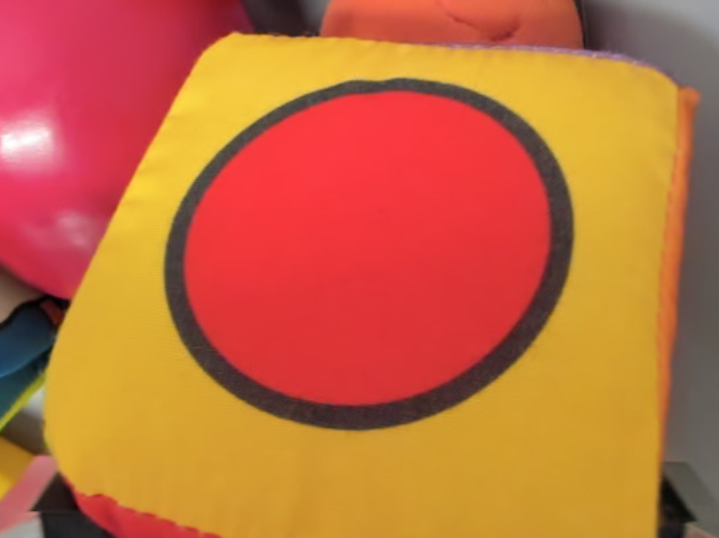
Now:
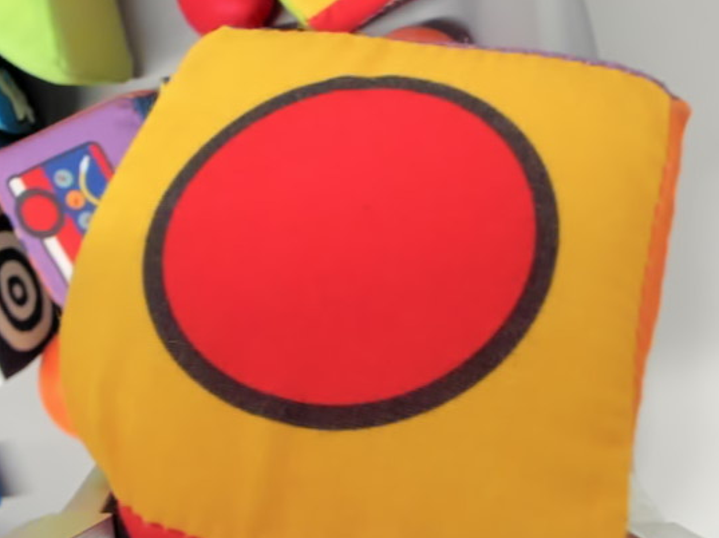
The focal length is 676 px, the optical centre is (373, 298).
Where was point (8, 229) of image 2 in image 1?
out of view
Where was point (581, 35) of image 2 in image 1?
out of view
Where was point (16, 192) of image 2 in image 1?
out of view
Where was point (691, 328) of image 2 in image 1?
out of view
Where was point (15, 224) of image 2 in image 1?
out of view
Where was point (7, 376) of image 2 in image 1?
out of view
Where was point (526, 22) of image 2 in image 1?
out of view
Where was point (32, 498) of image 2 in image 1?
out of view
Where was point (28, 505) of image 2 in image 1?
out of view
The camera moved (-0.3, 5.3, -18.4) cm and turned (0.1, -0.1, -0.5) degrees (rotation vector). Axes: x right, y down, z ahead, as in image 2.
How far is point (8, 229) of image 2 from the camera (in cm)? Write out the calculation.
In image 1: out of view, so can't triangulate
Depth by eye ~ 36.5 cm
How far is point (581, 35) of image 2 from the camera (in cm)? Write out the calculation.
In image 1: out of view, so can't triangulate
Depth by eye ~ 25.7 cm
